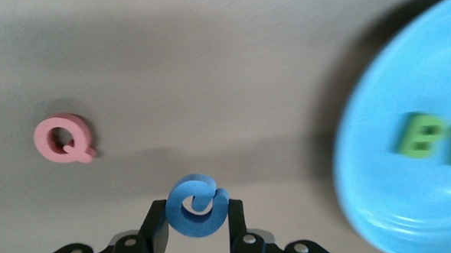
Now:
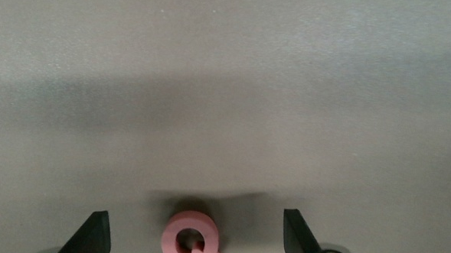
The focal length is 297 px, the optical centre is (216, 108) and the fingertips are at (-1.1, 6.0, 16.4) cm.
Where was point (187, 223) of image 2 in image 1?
[59, 123]
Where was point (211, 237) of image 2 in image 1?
[79, 134]
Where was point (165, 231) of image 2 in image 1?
[38, 127]
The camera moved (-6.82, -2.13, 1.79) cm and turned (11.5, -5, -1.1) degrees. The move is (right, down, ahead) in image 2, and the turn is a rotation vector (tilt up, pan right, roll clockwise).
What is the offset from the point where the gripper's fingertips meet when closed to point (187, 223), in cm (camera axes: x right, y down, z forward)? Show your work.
Match in image 1: (59, 123)
Lens distortion: small
Corrected for the turn = (59, 123) rotated by (-11.5, 5, 1.1) degrees = (86, 180)
Parallax in x = 86 - 187 = -101 px
Pixels from centre = 86 - 216 = -130 px
Depth = (focal length × move right - pixels from centre × move ahead) / parallax = (297 × (-6.82) - (-130) × 1.79) / (-101) = (-2025.54 - (-232.7)) / (-101) = -1792.84 / (-101) = 17.8 cm
Right of the camera = (x - centre x) × depth / focal length = (187 - 216) × 17.8 / 297 = -1.7 cm
Down from the camera = (y - centre y) × depth / focal length = (223 - 108) × 17.8 / 297 = 6.9 cm
From the fingertips = (right, down, depth) - fingertips = (-1.7, 6.9, 17.8) - (-1.1, 6.0, 16.4) = (-0.6, 0.9, 1.4) cm
Is that point where the fingertips would close? maybe
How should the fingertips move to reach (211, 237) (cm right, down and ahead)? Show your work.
Match in image 1: (79, 134)
Lens distortion: small
Corrected for the turn = (79, 134) rotated by (-11.5, 5, 1.1) degrees = (104, 191)
Parallax in x = 104 - 211 = -107 px
Pixels from centre = 104 - 216 = -112 px
Depth = (focal length × move right - pixels from centre × move ahead) / parallax = (297 × (-6.82) - (-112) × 1.79) / (-107) = (-2025.54 - (-200.48)) / (-107) = -1825.06 / (-107) = 17.1 cm
Right of the camera = (x - centre x) × depth / focal length = (211 - 216) × 17.1 / 297 = -0.3 cm
Down from the camera = (y - centre y) × depth / focal length = (237 - 108) × 17.1 / 297 = 7.4 cm
From the fingertips = (right, down, depth) - fingertips = (-0.3, 7.4, 17.1) - (-1.1, 6.0, 16.4) = (0.8, 1.4, 0.7) cm
Is that point where the fingertips would close? maybe
